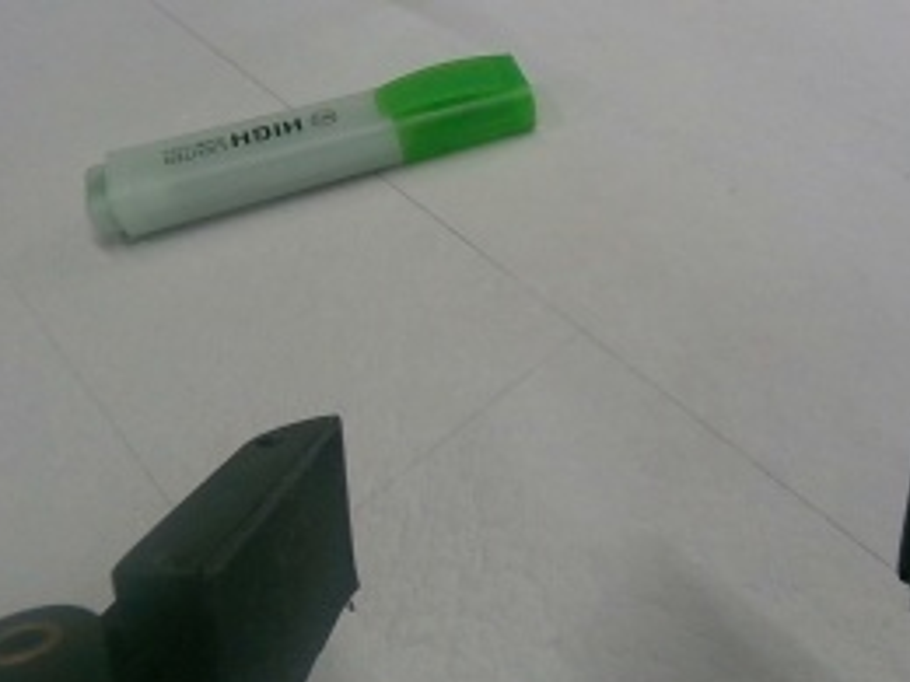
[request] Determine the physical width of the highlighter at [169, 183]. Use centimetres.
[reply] About 2.1 cm.
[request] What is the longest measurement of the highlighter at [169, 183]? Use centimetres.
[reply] About 11.9 cm.
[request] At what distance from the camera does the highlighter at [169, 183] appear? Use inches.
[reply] About 7.7 in.
